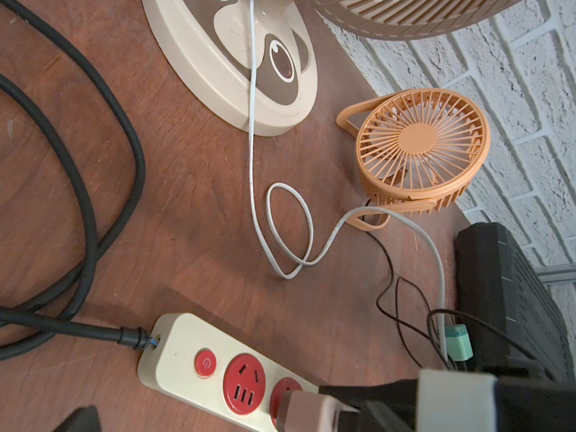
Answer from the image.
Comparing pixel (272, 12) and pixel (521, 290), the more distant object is pixel (521, 290).
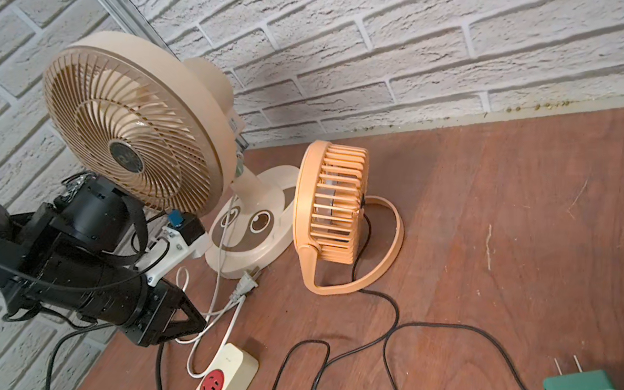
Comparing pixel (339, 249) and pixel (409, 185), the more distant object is pixel (409, 185).
